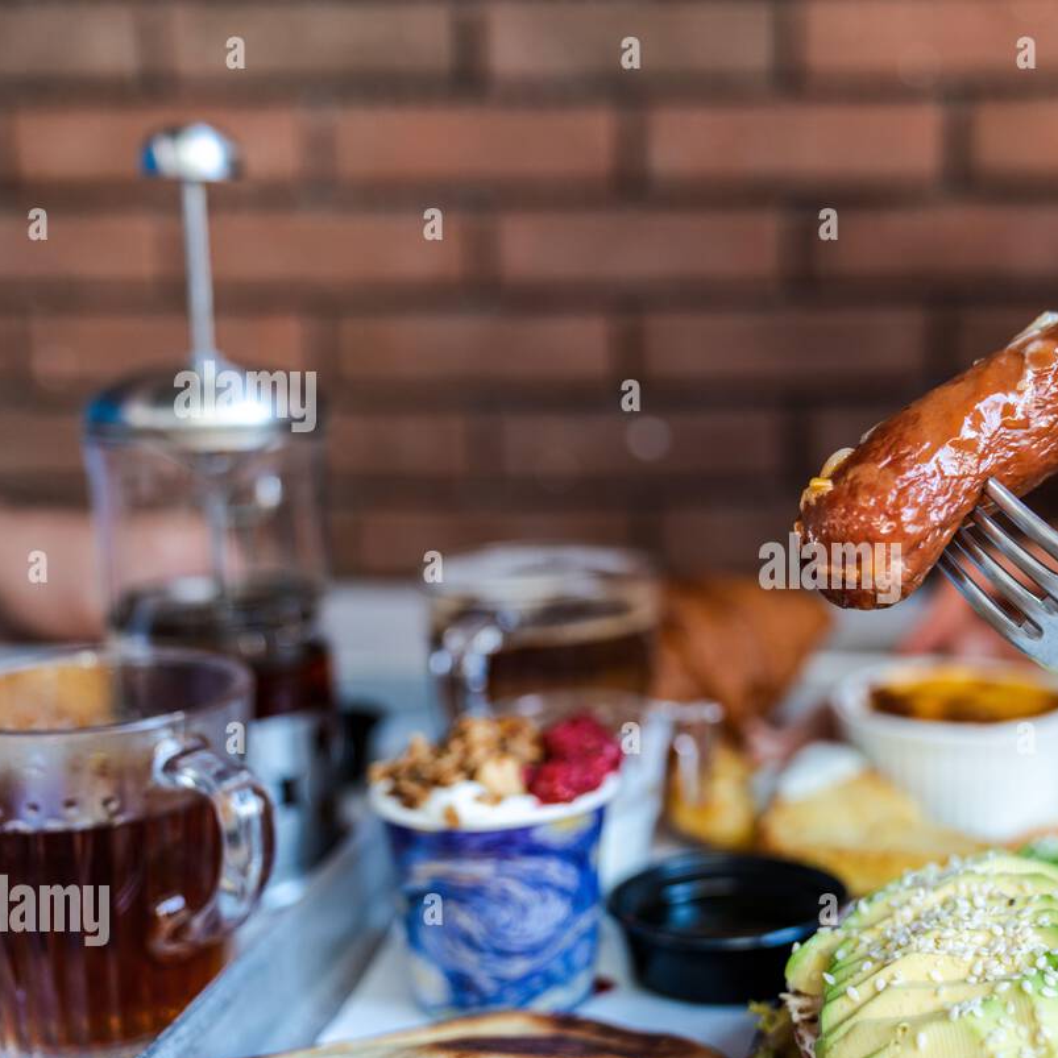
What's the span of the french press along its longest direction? About 22.3 centimetres
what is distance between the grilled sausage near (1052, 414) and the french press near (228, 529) About 29.5 centimetres
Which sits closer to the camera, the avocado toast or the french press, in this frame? The avocado toast
